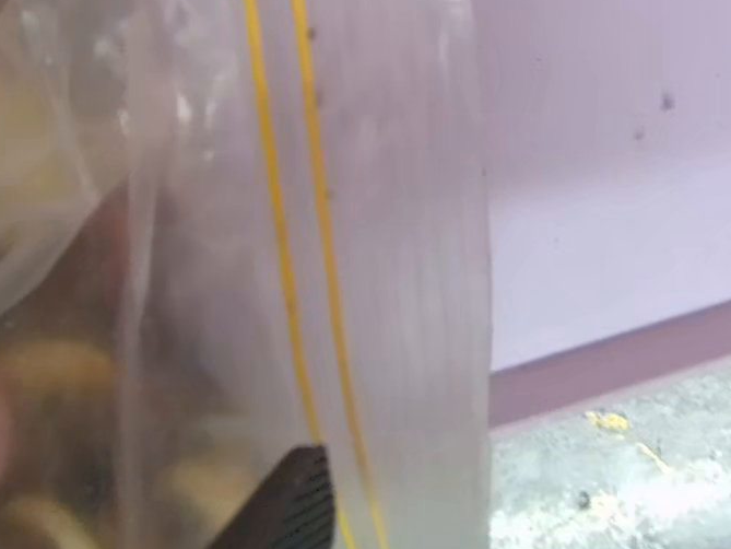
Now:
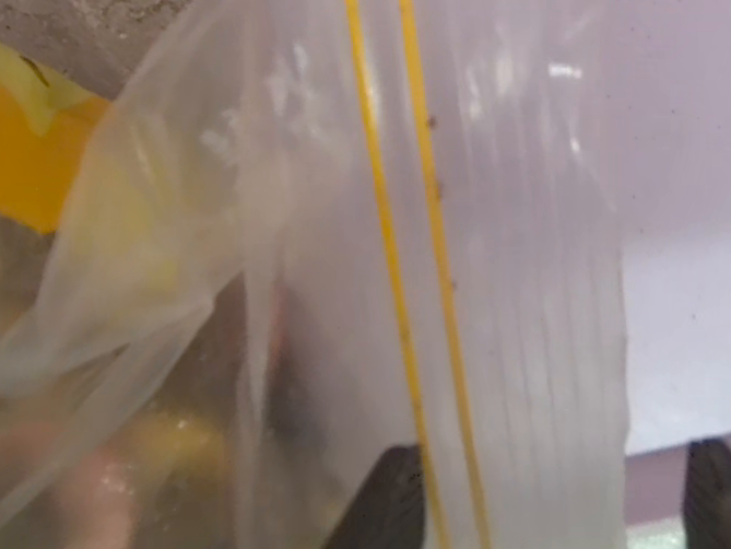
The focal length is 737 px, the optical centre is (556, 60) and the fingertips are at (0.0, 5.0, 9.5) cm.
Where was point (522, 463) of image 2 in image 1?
[394, 372]
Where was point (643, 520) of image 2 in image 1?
[505, 422]
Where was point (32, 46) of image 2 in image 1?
out of view
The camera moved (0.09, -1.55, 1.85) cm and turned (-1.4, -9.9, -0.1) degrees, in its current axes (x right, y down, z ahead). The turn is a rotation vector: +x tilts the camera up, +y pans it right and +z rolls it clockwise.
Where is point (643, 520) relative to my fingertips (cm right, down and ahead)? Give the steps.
Match in image 1: (505, 422)
Lens distortion: small
Corrected for the turn = (505, 422) rotated by (1.4, 9.9, 0.1) degrees = (632, 401)
Shift in y = 401 - 520 = -119 px
Pixels from centre = 401 - 60 = 341 px
Depth = (focal length * move down - pixels from centre * move ahead) / shift = (737 * (-1.55) - 341 * 1.85) / (-119) = (-1142.35 - 630.85) / (-119) = -1773.2 / (-119) = 14.9 cm
Right of the camera: about 1.8 cm
Down from the camera: about 8.7 cm
Offset = (right, down, depth) - fingertips = (1.8, 8.7, 14.9) - (0.0, 5.0, 9.5) = (1.8, 3.7, 5.4) cm
Between the fingers? no
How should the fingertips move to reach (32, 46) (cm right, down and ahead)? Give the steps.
Match in image 1: out of view, so can't triangulate
Depth by eye: about 17.9 cm
Right of the camera = (x - centre x) * depth / focal length = (32 - 556) * 17.9 / 737 = -12.7 cm
Down from the camera = (y - centre y) * depth / focal length = (46 - 60) * 17.9 / 737 = -0.3 cm
Offset = (right, down, depth) - fingertips = (-12.7, -0.3, 17.9) - (0.0, 5.0, 9.5) = (-12.7, -5.3, 8.4) cm
Between the fingers? no
